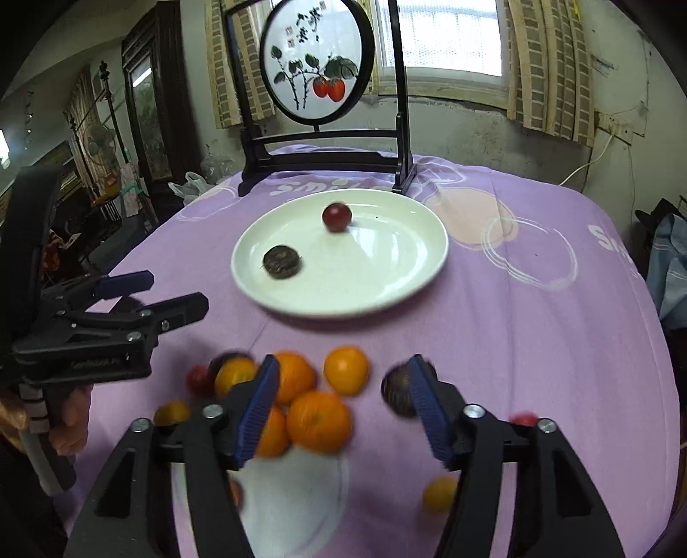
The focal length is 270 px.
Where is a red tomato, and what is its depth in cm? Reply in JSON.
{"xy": [337, 88], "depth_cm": 34.5}
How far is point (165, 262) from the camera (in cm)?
36.7
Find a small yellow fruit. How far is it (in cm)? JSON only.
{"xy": [437, 496], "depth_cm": 12.1}
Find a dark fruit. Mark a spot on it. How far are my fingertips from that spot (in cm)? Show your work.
Where the fingertips would meet: at (347, 365), depth ≈ 12.9 cm
Dark fruit: at (337, 213), depth ≈ 33.9 cm
Forward = object depth - fingertip depth = 33.9 - 12.9 = 21.0 cm
Right of the fingertips ≈ -1.1 cm
Down from the fingertips ≈ -14.0 cm
Distance = √(forward² + right² + down²) = √(21.0² + (-1.1)² + (-14.0)²) = 25.3 cm
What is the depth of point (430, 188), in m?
0.430
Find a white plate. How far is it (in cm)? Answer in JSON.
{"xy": [392, 249], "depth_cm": 31.6}
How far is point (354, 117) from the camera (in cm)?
94.5
